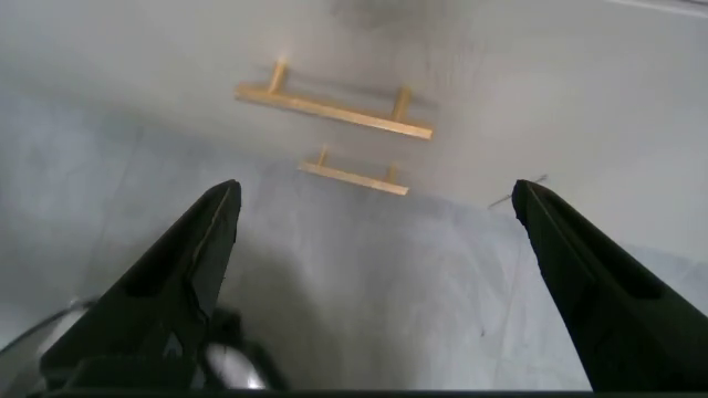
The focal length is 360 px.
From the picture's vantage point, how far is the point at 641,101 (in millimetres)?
218

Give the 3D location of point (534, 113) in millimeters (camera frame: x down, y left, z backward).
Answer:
(-59, -131, -259)

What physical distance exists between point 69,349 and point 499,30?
0.21m

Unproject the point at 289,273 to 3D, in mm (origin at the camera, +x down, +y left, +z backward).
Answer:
(138, 113, -643)

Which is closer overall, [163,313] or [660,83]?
[163,313]

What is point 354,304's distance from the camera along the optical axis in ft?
2.06

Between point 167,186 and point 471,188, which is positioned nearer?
point 471,188

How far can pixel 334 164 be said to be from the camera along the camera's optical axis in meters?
0.51

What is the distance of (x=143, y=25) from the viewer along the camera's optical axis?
0.897 ft

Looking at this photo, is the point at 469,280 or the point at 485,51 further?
the point at 469,280

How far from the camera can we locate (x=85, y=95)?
0.51 m

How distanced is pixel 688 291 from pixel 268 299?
720 millimetres

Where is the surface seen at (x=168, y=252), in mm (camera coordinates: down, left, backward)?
(13, 43, -84)

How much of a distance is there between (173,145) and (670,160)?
29.02 inches

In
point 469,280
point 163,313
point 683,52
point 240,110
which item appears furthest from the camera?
point 469,280

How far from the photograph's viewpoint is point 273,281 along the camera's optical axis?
2.116 ft

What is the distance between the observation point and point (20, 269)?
0.68 meters

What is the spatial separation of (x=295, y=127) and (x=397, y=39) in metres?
0.22

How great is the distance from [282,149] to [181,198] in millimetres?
283

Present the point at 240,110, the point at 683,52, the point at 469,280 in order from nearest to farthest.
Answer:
1. the point at 683,52
2. the point at 240,110
3. the point at 469,280

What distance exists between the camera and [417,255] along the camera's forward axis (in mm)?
640

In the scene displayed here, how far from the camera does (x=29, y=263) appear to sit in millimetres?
680

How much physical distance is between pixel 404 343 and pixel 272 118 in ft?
1.42
